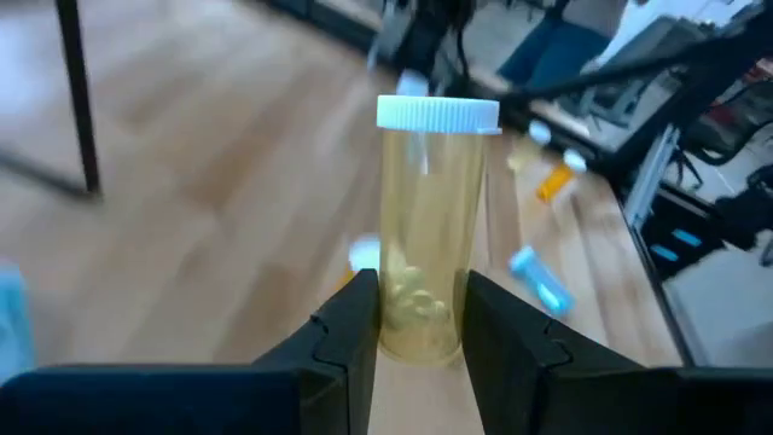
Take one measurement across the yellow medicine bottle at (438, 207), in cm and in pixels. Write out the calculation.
Physical span ≈ 6.4 cm
Edge pixels: (438, 97), (438, 364)
Span in pixels = 364 − 97 = 267 px
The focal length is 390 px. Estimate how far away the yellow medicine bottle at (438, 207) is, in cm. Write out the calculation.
Distance = focal length × physical span ÷ span in pixels = 390 × 6.4 ÷ 267 = 9.3 cm
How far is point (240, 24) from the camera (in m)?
0.468
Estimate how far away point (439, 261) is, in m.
0.093
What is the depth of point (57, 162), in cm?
25.3
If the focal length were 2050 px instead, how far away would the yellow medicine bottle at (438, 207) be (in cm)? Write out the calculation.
Distance = focal length × physical span ÷ span in pixels = 2050 × 6.4 ÷ 267 = 49.1 cm
